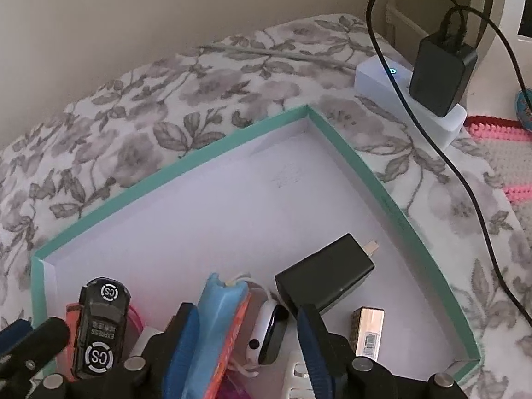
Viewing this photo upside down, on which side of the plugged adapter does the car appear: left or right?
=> right
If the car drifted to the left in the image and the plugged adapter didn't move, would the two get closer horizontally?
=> no
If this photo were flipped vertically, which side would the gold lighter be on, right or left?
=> right
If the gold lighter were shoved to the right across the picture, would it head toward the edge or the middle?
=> the edge
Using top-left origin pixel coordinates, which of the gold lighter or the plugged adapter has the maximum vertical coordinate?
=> the gold lighter
